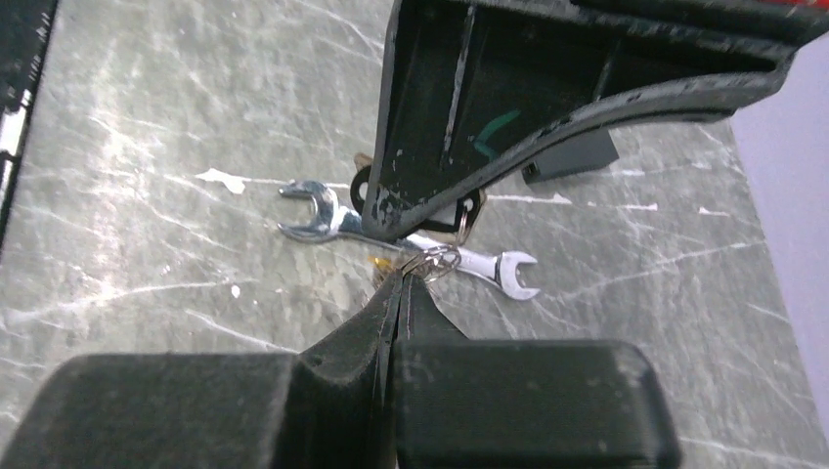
Question: If I wanted my jaws lined up with the wrench @ x=337, y=222, how far would I slide sideways? Roughly is fine.
Answer: Left 59 mm.

Question: What forward advance puts the fingertips level with the wrench @ x=337, y=222? Roughly is fine.
Answer: Around 134 mm.

